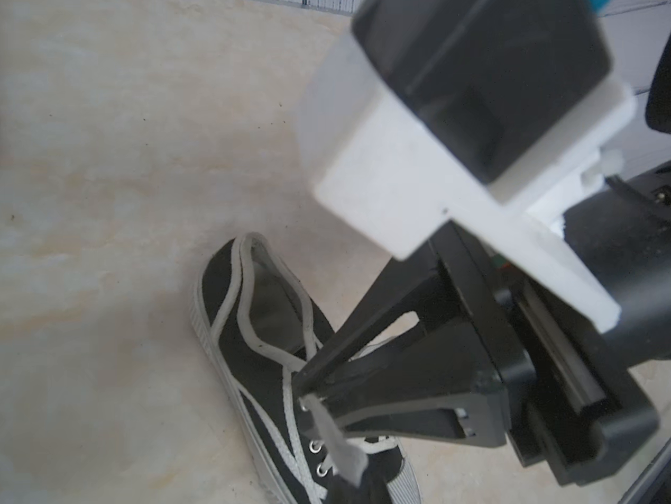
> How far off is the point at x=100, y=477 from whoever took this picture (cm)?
21.2 centimetres
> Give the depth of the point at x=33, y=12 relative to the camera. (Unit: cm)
35.5 centimetres
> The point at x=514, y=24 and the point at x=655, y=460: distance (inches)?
21.9 inches
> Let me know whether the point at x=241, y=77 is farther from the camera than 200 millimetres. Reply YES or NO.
YES
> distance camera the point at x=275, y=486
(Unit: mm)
217 millimetres
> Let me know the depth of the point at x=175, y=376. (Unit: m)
0.253 metres
